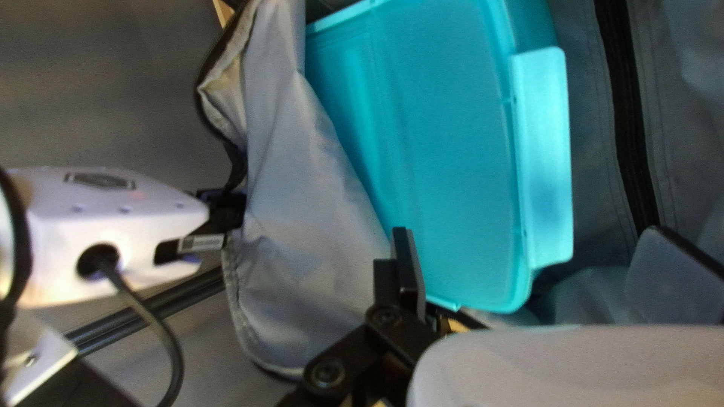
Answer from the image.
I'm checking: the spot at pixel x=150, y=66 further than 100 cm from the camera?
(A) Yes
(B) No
B
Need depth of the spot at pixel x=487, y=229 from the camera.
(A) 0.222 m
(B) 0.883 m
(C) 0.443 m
A
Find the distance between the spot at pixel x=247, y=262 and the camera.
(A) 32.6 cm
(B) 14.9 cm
A
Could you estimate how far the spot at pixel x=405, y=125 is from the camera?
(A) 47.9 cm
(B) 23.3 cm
B
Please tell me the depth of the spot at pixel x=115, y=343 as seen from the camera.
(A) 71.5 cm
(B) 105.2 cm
A
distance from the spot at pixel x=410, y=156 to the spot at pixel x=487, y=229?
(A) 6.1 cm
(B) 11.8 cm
A
